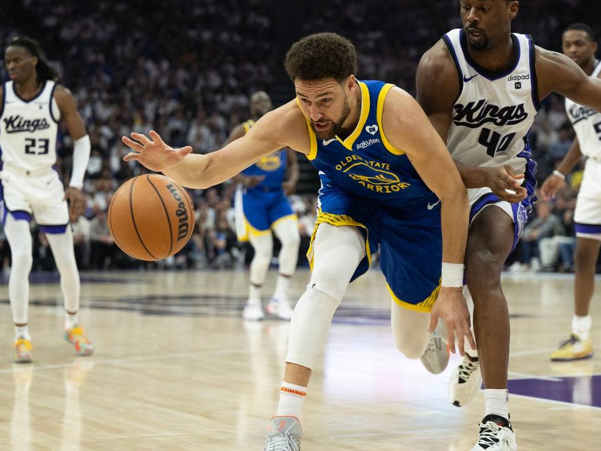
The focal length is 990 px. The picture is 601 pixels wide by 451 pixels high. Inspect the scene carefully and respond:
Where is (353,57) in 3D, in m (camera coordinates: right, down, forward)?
(0.20, -0.62, 3.66)

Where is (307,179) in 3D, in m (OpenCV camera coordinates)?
(0.16, -1.02, 22.33)

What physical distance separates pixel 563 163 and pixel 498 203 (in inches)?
116

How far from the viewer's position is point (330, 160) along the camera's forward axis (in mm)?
3950

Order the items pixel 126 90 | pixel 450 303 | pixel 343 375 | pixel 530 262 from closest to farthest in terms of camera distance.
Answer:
pixel 450 303 < pixel 343 375 < pixel 530 262 < pixel 126 90

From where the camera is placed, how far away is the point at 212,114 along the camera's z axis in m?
21.6

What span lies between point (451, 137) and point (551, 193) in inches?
93.2

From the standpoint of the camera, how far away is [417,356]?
4746 mm

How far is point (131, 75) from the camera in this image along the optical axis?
21.9 metres

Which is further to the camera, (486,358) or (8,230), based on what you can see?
(8,230)

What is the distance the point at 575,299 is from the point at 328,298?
351cm

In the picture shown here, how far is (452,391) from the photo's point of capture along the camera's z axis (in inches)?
186

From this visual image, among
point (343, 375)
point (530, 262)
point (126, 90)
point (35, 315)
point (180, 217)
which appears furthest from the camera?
point (126, 90)

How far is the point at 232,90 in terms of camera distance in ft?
74.4

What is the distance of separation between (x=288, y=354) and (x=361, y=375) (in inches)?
92.9

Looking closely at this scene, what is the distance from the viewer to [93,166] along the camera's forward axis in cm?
1853

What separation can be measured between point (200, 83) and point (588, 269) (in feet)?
54.6

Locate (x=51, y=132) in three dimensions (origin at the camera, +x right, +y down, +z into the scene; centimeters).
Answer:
(-177, -66, 707)

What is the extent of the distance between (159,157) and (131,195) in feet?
2.55

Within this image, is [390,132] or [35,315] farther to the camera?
[35,315]

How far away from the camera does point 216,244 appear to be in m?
18.0

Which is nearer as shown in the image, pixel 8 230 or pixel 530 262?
pixel 8 230

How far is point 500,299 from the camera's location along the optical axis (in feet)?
12.7
